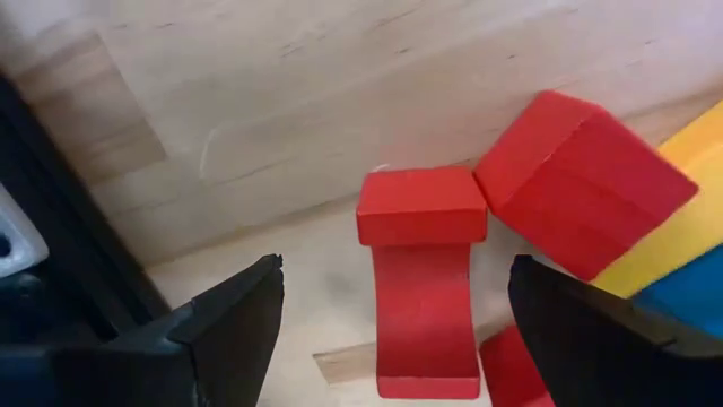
Question: Which way could the yellow block at column 689, row 233 slide in the image and risk hitting the red bar block at column 423, row 208, right or left?
Answer: left

Question: With a dark bar growing down from the image's top, would the blue block at column 684, row 297 stay uncovered longer than the yellow block at column 689, row 233?
Answer: yes

Question: With y measured upward from the image's bottom edge, is the y of the yellow block at column 689, row 233 less than the y of the blue block at column 684, row 297?
Answer: no

Question: Suppose a toss meant for the yellow block at column 689, row 233 hit the red bar block at column 423, row 208 instead. Did it go wide to the right or left of the target, as seen by the camera?
Answer: left

